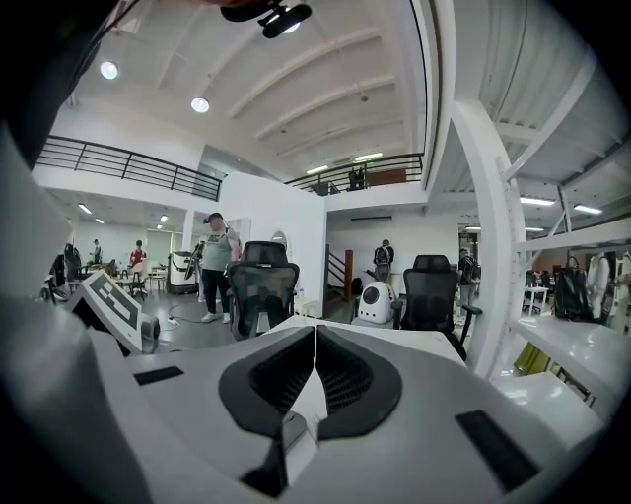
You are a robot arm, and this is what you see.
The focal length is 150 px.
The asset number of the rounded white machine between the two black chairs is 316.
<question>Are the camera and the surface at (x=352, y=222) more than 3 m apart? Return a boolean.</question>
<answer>True</answer>
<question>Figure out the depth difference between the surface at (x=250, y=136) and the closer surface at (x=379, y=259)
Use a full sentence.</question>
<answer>The depth offset of the surface at (x=250, y=136) relative to the surface at (x=379, y=259) is 1.15 m.</answer>
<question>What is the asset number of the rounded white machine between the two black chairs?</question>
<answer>The asset number of that rounded white machine is 316.</answer>
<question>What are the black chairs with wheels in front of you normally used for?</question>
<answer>They are normally used for sitting on while working at a desk.</answer>
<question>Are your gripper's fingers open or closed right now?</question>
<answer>They look closed.</answer>
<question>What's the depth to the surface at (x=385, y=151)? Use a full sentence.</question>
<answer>Looking through the camera, the surface at (x=385, y=151) is about 5.05 m away.</answer>
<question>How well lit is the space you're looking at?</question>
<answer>Brightly lit.</answer>
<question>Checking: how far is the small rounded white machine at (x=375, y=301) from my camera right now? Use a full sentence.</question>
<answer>The camera is separated from the small rounded white machine at (x=375, y=301) by 1.28 m.</answer>
